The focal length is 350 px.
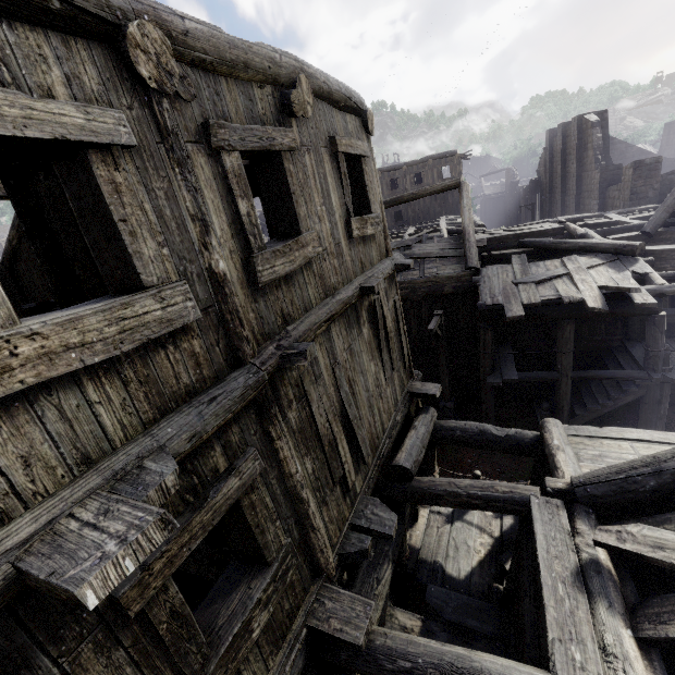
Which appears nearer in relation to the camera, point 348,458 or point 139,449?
point 139,449

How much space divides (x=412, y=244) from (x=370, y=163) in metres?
9.25

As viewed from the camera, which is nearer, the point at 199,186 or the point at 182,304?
the point at 182,304

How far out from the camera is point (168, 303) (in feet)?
8.17

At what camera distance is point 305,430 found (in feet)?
13.0

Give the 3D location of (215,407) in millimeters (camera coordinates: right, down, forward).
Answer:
(-960, 549, 2747)

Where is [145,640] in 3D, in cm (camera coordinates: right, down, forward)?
(-125, 197, 230)

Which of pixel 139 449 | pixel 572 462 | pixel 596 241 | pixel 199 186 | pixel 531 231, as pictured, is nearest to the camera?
pixel 139 449

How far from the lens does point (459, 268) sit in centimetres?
1337

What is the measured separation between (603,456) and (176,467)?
20.5 feet

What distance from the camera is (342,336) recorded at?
4875mm

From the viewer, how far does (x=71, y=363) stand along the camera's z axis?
1.96 m

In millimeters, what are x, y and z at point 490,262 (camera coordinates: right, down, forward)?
(6584, -3220, 14899)

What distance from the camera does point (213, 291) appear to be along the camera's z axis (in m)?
2.97

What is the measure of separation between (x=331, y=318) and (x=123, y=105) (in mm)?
2823

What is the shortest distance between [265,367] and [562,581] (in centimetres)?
375

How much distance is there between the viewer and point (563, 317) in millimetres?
10484

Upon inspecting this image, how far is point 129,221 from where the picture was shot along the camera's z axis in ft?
7.66

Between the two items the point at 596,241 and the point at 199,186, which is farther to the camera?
the point at 596,241

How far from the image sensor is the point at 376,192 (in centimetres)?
631

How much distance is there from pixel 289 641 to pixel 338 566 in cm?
96

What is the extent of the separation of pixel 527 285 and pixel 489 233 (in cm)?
882

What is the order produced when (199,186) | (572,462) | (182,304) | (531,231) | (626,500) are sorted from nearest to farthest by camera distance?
(182,304)
(199,186)
(626,500)
(572,462)
(531,231)
